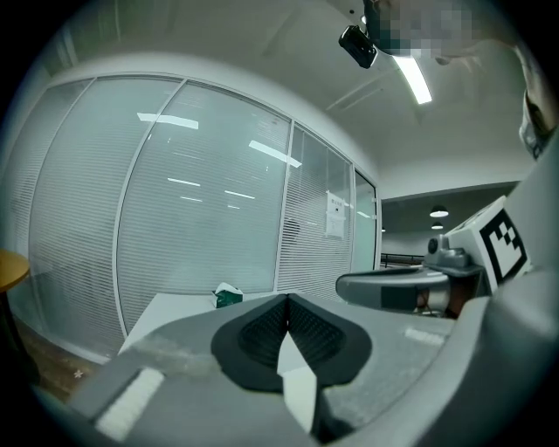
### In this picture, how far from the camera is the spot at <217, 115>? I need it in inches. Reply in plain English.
It's 29.9 inches away.

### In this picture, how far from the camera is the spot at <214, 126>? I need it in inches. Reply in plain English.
It's 29.8 inches away.

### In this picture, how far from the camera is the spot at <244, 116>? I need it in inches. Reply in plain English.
It's 34.5 inches away.

